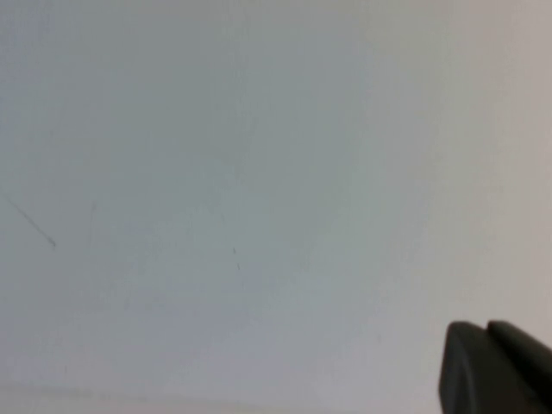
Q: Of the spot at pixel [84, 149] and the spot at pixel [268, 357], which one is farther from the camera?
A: spot at pixel [268, 357]
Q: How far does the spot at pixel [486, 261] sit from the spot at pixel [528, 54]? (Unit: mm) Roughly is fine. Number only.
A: 221
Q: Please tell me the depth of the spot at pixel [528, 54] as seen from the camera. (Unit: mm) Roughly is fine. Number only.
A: 512
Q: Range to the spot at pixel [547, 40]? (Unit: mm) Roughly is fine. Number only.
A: 508
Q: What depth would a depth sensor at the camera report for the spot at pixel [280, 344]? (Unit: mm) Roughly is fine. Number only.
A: 611
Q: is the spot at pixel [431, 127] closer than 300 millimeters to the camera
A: No.
